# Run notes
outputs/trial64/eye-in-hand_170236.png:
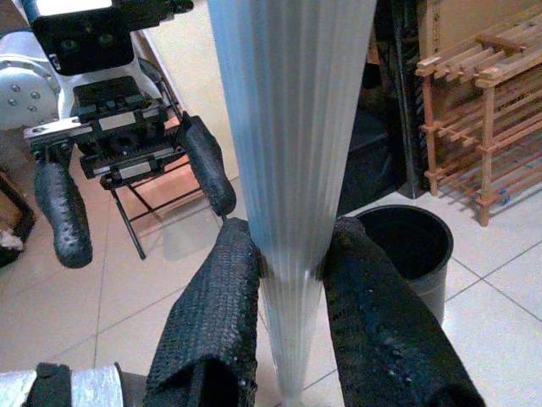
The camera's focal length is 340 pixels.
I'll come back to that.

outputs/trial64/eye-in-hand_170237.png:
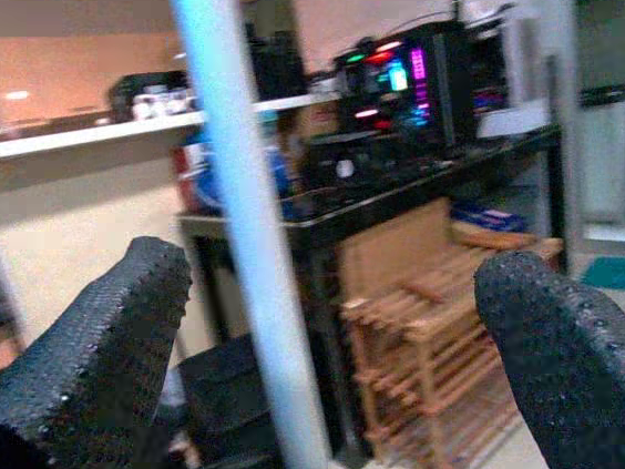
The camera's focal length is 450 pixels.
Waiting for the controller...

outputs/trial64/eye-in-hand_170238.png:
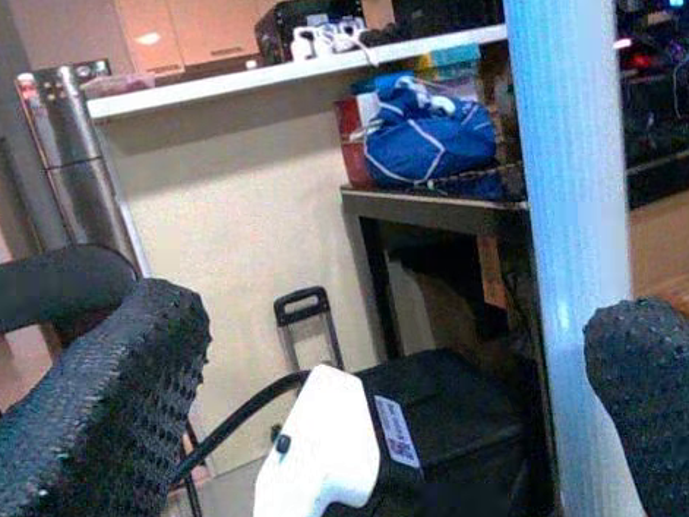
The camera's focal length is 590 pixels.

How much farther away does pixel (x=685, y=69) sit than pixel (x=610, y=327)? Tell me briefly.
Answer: Estimated 1.093 m.
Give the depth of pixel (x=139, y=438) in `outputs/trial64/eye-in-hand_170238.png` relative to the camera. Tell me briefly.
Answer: The camera is 0.075 m from pixel (x=139, y=438) in `outputs/trial64/eye-in-hand_170238.png`.
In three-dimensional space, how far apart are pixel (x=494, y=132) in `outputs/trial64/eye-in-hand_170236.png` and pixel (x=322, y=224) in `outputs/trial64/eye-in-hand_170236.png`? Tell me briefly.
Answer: approx 1.166 m
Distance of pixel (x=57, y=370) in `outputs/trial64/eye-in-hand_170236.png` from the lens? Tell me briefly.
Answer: 0.290 m or so.
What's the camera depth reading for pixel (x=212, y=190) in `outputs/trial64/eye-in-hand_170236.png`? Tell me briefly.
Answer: 0.190 m or so.
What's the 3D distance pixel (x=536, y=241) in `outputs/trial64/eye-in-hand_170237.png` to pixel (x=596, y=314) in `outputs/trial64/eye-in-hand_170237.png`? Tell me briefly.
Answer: About 1.291 m.
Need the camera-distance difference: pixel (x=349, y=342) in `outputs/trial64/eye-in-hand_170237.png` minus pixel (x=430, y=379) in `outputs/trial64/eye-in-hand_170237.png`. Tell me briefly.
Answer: About 0.197 m further away.
